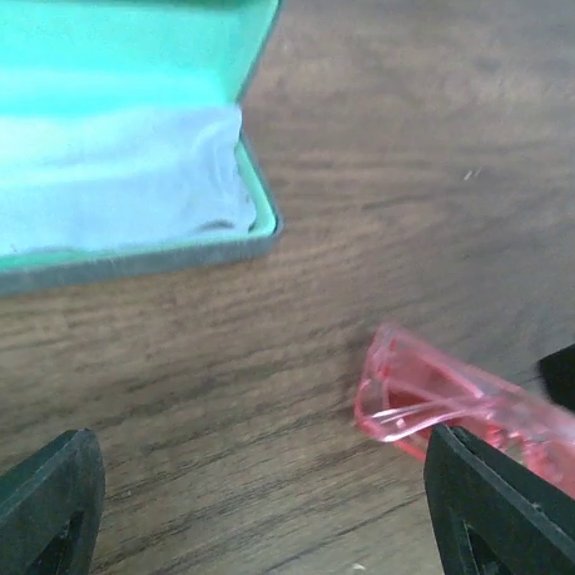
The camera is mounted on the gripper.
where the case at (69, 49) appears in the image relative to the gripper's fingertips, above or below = above
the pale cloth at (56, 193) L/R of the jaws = left
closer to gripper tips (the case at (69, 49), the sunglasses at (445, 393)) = sunglasses
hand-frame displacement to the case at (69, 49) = left by 0.071 m; up by 0.073 m; forward by 0.126 m
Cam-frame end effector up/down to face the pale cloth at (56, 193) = up
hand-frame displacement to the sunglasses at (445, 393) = right by 0.076 m; down by 0.058 m; forward by 0.093 m
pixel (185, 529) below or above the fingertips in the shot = below
